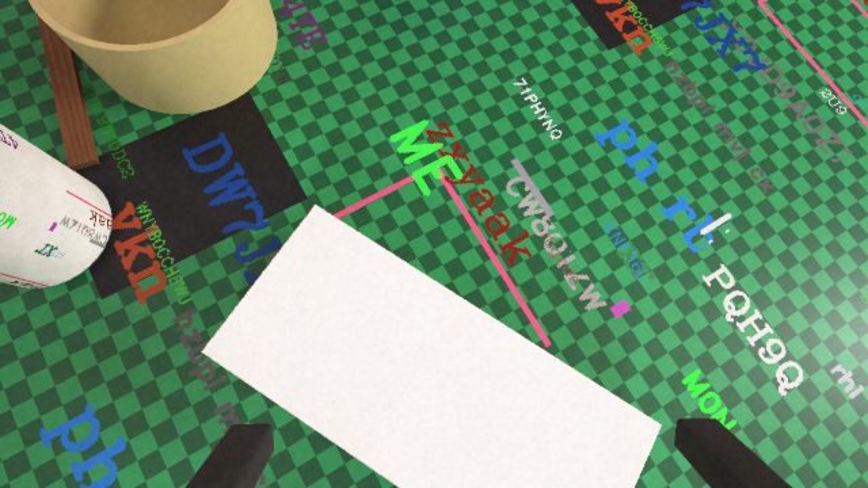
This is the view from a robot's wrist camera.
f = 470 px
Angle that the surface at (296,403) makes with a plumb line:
90 deg
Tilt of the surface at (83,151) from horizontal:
0 deg
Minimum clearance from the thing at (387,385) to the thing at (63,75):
5.9 inches
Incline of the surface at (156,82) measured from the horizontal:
89 deg
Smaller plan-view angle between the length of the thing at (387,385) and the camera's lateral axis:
32 deg
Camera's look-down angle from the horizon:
73 deg
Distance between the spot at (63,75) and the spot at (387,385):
12.0 inches
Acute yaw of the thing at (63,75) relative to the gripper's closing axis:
69 deg
